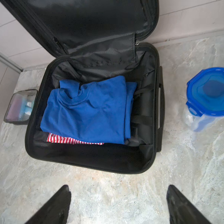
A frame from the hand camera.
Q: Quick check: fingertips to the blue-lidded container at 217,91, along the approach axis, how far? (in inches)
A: About 6.2in.
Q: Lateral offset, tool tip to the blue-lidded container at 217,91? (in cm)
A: Maybe 18.4cm to the right.
